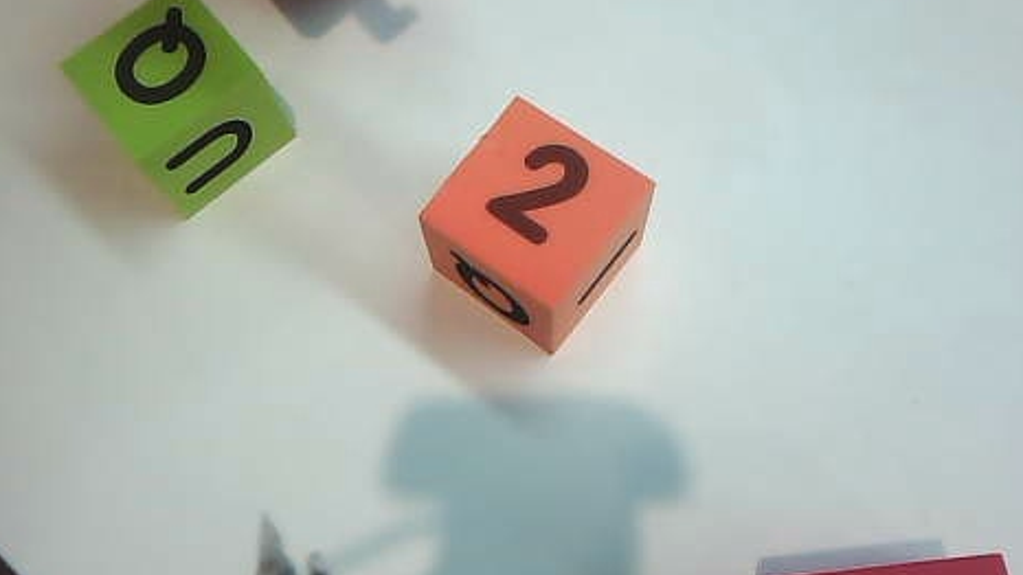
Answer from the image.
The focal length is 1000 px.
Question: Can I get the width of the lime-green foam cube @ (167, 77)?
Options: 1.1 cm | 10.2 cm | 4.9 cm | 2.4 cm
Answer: 4.9 cm

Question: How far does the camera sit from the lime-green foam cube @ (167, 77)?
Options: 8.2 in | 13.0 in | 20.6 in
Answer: 13.0 in

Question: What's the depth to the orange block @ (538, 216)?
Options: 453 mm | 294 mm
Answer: 294 mm

